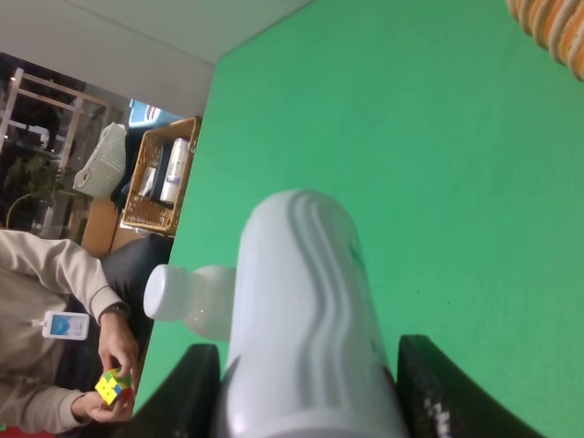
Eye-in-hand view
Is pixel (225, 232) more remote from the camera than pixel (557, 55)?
yes
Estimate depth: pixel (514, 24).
approximately 390 mm
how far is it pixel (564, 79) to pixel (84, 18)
approximately 693 mm
